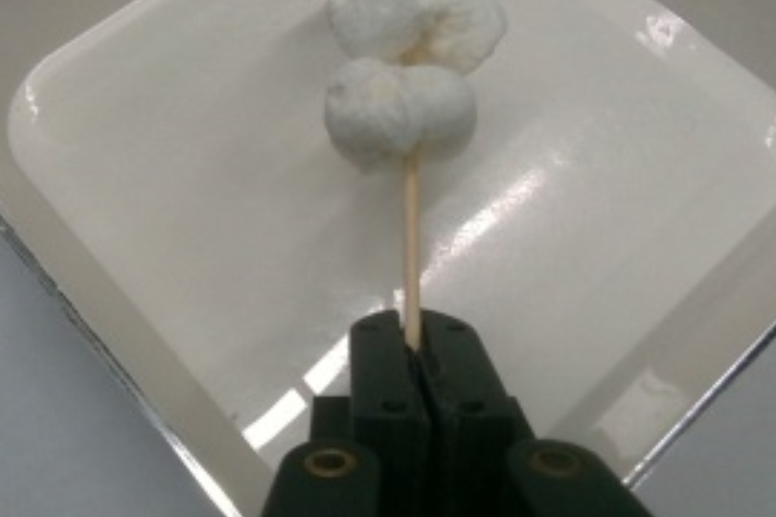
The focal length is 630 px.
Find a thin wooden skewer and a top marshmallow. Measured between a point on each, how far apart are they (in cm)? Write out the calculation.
Thin wooden skewer: pixel (412, 305), depth ≈ 9.6 cm
Top marshmallow: pixel (398, 21), depth ≈ 10.1 cm
Difference in the image plane ≈ 4.6 cm
Depth difference = 10.1 - 9.6 = 0.5 cm
Distance = √(difference in the image plane² + depth difference²) = √(4.6² + 0.5²) = 4.6 cm
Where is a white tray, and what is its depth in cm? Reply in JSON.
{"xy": [691, 159], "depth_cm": 13.1}
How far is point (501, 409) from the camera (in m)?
0.077
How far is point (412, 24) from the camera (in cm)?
10.1
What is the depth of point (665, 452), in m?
0.112
